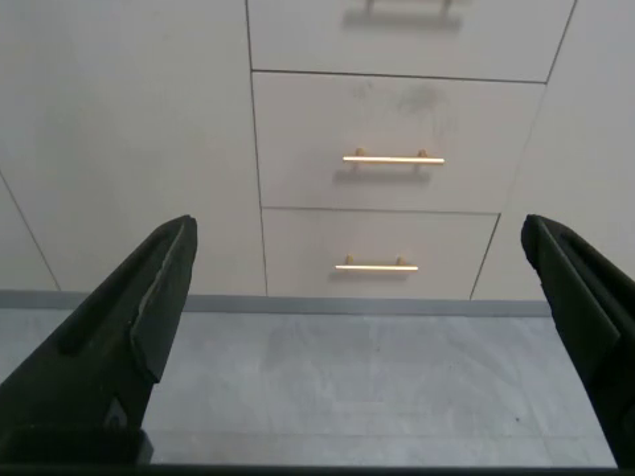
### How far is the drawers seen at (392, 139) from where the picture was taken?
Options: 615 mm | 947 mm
615 mm

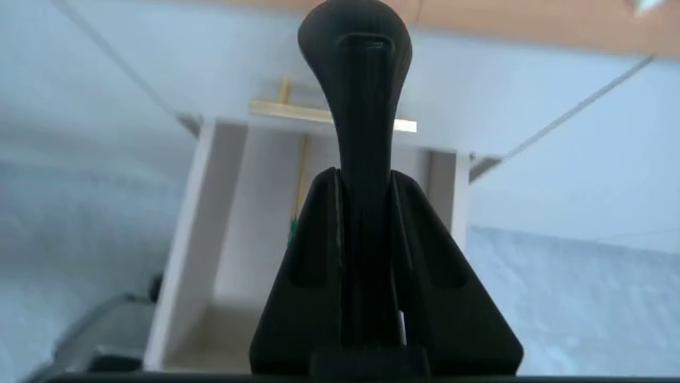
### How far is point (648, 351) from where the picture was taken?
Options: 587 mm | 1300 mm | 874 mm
874 mm

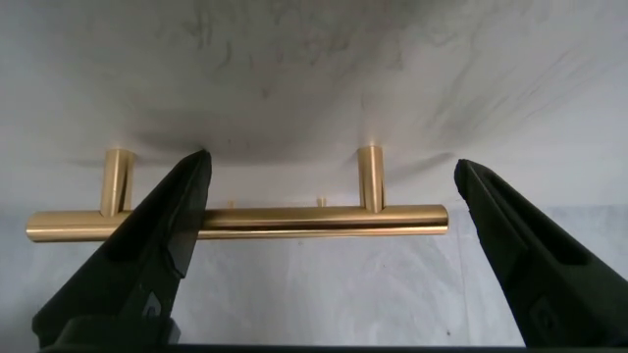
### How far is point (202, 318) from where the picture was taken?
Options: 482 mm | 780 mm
482 mm

